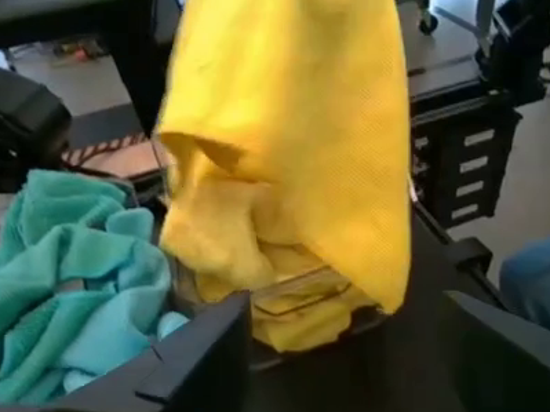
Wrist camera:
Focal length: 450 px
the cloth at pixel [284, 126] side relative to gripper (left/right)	left
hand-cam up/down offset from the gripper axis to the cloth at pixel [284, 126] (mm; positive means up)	27
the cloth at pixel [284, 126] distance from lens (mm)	287
